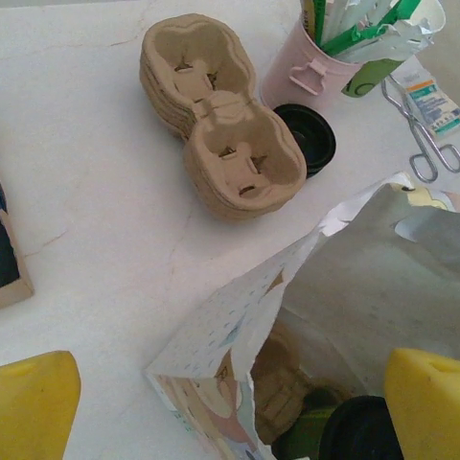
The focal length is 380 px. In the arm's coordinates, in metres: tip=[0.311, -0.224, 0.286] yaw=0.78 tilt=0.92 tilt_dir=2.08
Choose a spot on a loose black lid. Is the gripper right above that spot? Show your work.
Loose black lid: pixel (306, 139)
Going straight down, the gripper lands at: (129, 391)
Gap right in the image ≈ 0.183 m
Gap up in the image ≈ 0.285 m
Image right, in the arm's axes = (cos(yaw), sin(yaw)) = (cos(0.78), sin(0.78)) = (0.711, 0.703)
Image up, in the arm's axes = (-sin(yaw), cos(yaw)) = (-0.703, 0.711)
Move = gap right × image right + gap up × image up = 0.183 × (0.711, 0.703) + 0.285 × (-0.703, 0.711) = (-0.070, 0.331) m
New position = tip + move = (0.311, -0.224) + (-0.070, 0.331) = (0.241, 0.107) m
Length of the move = √((-0.070)² + 0.331²) = 0.338 m
Lined up (within 0.02 m)? 0.338 ≥ 0.02, so no
